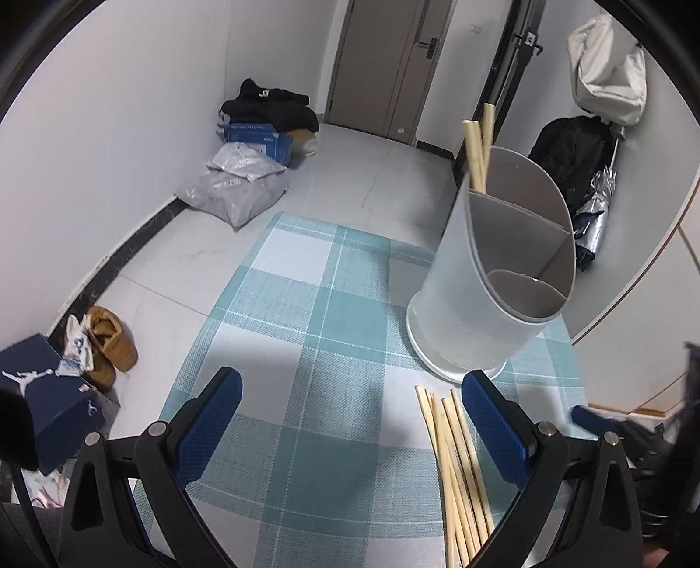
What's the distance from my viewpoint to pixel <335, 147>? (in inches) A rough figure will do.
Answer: 68 inches.
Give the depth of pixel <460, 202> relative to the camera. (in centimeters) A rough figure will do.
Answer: 16 centimeters.
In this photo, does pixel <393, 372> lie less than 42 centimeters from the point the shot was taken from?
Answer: Yes.
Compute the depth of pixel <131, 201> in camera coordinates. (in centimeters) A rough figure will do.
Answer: 67 centimeters.
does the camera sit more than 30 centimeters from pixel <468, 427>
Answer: No.
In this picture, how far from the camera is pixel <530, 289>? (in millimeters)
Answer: 163 millimeters.
